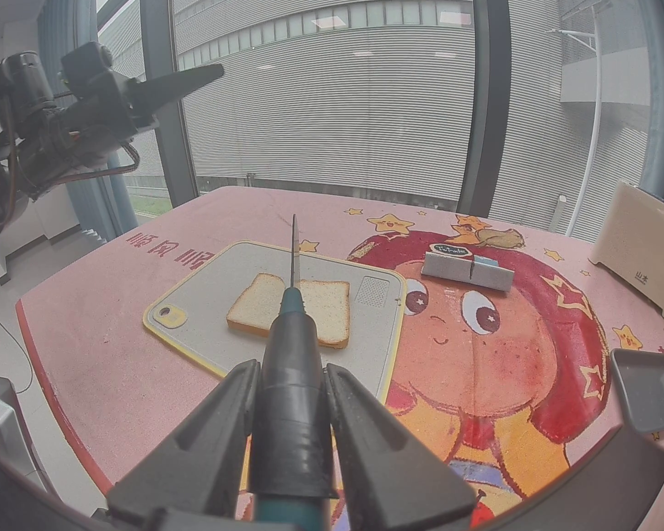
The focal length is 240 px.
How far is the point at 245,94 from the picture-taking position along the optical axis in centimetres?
86.4

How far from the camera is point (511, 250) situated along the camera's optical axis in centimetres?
35.9

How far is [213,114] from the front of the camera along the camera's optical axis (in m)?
0.96

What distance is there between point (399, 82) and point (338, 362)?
893 mm

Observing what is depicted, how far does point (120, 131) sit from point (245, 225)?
0.993 feet

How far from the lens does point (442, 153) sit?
0.78 meters

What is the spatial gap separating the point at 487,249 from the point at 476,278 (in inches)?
4.78

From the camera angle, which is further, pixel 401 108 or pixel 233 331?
pixel 401 108

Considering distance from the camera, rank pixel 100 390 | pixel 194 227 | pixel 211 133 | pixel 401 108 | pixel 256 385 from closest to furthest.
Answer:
pixel 256 385 < pixel 100 390 < pixel 194 227 < pixel 401 108 < pixel 211 133

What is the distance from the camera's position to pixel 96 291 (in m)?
0.24

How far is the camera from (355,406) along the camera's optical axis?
68mm

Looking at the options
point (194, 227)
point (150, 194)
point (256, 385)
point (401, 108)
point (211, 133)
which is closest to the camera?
point (256, 385)

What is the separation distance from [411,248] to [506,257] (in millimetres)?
160

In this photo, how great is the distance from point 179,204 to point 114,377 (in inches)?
51.92

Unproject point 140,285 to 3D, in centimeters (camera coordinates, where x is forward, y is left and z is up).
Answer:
(25.8, 25.5, -3.3)

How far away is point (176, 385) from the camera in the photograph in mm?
162

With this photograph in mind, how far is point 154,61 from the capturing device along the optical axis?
28.57 inches

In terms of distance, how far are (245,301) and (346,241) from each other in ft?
0.63

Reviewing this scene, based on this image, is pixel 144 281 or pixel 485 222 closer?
pixel 144 281

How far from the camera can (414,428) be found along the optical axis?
153 millimetres

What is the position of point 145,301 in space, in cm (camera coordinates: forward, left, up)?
(23.6, 22.3, -4.9)

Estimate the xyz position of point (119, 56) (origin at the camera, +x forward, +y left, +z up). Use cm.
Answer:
(83.4, 138.7, 142.4)

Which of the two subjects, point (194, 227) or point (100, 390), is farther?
point (194, 227)
